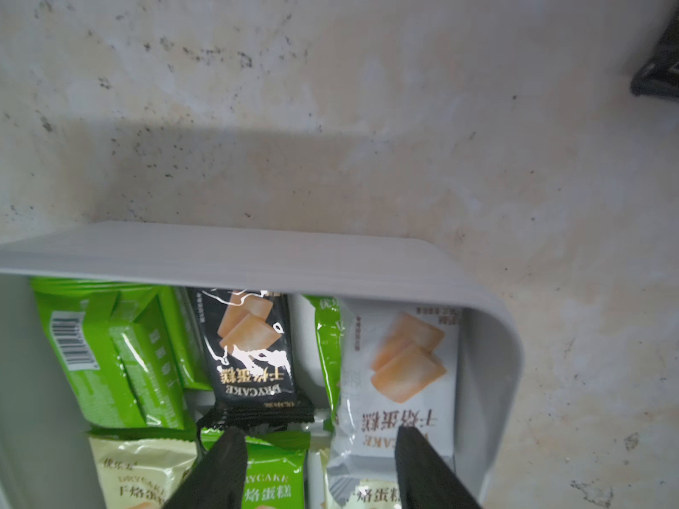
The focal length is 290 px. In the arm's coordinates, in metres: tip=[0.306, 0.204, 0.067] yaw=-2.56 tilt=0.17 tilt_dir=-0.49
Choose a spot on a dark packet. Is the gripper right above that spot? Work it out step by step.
Dark packet: at (241, 317)
Spot straight below the gripper: (329, 369)
Offset right in the image ≈ -0.039 m
Offset up in the image ≈ 0.019 m
Image right, in the arm's axes = (cos(yaw), sin(yaw)) = (cos(-2.56), sin(-2.56)) = (-0.836, -0.549)
Image up, in the arm's axes = (-sin(yaw), cos(yaw)) = (0.549, -0.836)
Move = offset right × image right + offset up × image up = -0.039 × (-0.836, -0.549) + 0.019 × (0.549, -0.836) = (0.043, 0.006) m
New position = tip + move = (0.306, 0.204) + (0.043, 0.006) = (0.349, 0.210) m
Distance to move = √(0.043² + 0.006²) = 0.043 m
Lined up (within 0.02 m)? 0.043 ≥ 0.02, so no
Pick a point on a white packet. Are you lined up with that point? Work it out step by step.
White packet: at (400, 342)
Spot straight below the gripper: (329, 369)
Offset right in the image ≈ 0.026 m
Offset up in the image ≈ 0.021 m
Image right, in the arm's axes = (cos(yaw), sin(yaw)) = (cos(-2.56), sin(-2.56)) = (-0.836, -0.549)
Image up, in the arm's axes = (-sin(yaw), cos(yaw)) = (0.549, -0.836)
Move = offset right × image right + offset up × image up = 0.026 × (-0.836, -0.549) + 0.021 × (0.549, -0.836) = (-0.010, -0.032) m
New position = tip + move = (0.306, 0.204) + (-0.010, -0.032) = (0.296, 0.172) m
Distance to move = √((-0.010)² + (-0.032)²) = 0.034 m
Lined up (within 0.02 m)? 0.034 ≥ 0.02, so no
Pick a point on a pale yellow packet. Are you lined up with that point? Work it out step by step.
Pale yellow packet: at (142, 469)
Spot straight below the gripper: (329, 369)
Offset right in the image ≈ -0.089 m
Offset up in the image ≈ -0.052 m
Image right, in the arm's axes = (cos(yaw), sin(yaw)) = (cos(-2.56), sin(-2.56)) = (-0.836, -0.549)
Image up, in the arm's axes = (-sin(yaw), cos(yaw)) = (0.549, -0.836)
Move = offset right × image right + offset up × image up = -0.089 × (-0.836, -0.549) + (-0.052) × (0.549, -0.836) = (0.046, 0.092) m
New position = tip + move = (0.306, 0.204) + (0.046, 0.092) = (0.352, 0.296) m
Distance to move = √(0.046² + 0.092²) = 0.103 m
Lined up (within 0.02 m)? 0.103 ≥ 0.02, so no
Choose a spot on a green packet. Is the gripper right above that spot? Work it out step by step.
Green packet: at (105, 331)
Spot straight below the gripper: (329, 369)
Offset right in the image ≈ -0.091 m
Offset up in the image ≈ 0.019 m
Image right, in the arm's axes = (cos(yaw), sin(yaw)) = (cos(-2.56), sin(-2.56)) = (-0.836, -0.549)
Image up, in the arm's axes = (-sin(yaw), cos(yaw)) = (0.549, -0.836)
Move = offset right × image right + offset up × image up = -0.091 × (-0.836, -0.549) + 0.019 × (0.549, -0.836) = (0.087, 0.034) m
New position = tip + move = (0.306, 0.204) + (0.087, 0.034) = (0.393, 0.238) m
Distance to move = √(0.087² + 0.034²) = 0.093 m
Lined up (within 0.02 m)? 0.093 ≥ 0.02, so no
